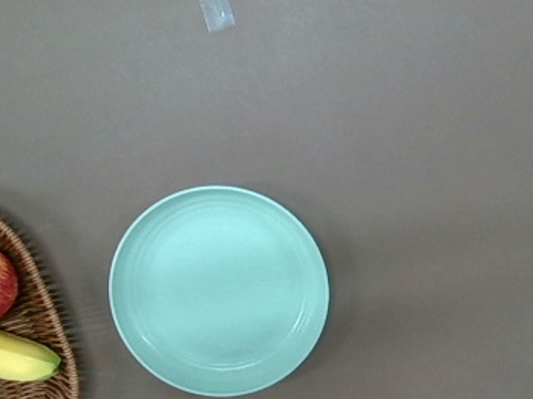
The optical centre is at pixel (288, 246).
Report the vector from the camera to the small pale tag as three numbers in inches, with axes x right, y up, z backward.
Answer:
(-2.4, 8.0, -20.1)
